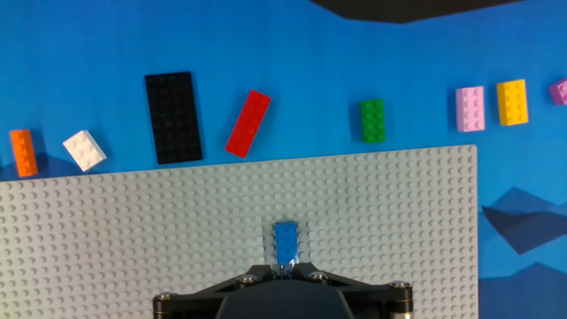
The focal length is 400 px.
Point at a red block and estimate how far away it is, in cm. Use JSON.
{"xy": [254, 109], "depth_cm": 28.6}
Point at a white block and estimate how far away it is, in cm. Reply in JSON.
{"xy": [87, 154], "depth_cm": 27.9}
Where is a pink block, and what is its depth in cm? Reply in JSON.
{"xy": [469, 94], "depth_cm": 29.8}
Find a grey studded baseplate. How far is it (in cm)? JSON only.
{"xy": [115, 237], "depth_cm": 29.7}
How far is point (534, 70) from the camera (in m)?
0.310
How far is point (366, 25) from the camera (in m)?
0.295
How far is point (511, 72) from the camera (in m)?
0.308
